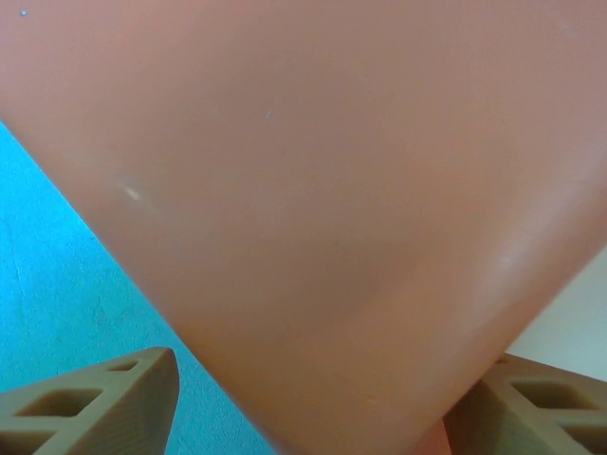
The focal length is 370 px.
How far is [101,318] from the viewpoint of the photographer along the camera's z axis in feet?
0.56

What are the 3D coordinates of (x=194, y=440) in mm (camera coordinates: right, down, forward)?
(-42, 87, 148)

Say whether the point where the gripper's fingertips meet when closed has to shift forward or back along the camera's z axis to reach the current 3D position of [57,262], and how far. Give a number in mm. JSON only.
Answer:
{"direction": "forward", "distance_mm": 89}

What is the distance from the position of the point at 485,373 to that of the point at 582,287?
0.06 metres

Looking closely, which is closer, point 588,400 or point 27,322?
point 588,400

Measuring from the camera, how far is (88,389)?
71mm

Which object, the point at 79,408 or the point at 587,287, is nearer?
the point at 79,408

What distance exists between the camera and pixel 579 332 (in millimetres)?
108

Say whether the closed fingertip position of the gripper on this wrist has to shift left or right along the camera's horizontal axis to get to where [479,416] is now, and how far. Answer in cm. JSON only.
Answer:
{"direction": "right", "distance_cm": 3.4}

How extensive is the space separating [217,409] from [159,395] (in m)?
0.07

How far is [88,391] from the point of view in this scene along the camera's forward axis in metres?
0.07

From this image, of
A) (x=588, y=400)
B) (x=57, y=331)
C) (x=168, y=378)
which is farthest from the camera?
(x=57, y=331)

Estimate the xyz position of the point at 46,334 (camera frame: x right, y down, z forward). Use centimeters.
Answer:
(-12.5, 5.4, 18.1)

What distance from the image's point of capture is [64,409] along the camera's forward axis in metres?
0.07

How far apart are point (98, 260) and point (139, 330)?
0.133 ft

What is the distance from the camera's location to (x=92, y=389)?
0.07 metres

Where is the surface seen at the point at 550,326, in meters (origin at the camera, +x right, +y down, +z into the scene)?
(0.076, 0.031, 0.111)

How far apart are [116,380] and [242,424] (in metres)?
0.08

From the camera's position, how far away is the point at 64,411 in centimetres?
7.3

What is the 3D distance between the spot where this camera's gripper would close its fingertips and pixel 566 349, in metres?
0.08

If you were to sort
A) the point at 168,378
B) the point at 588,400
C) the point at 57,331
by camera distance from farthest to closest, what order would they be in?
the point at 57,331 → the point at 168,378 → the point at 588,400

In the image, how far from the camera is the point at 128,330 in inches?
6.48

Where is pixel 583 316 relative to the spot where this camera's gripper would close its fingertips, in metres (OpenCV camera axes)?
(0.083, -0.007, 0.014)

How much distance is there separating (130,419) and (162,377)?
0.01 meters

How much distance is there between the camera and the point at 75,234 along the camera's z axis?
0.593ft

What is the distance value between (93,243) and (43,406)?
121 millimetres

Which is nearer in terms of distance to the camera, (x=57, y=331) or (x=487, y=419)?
(x=487, y=419)
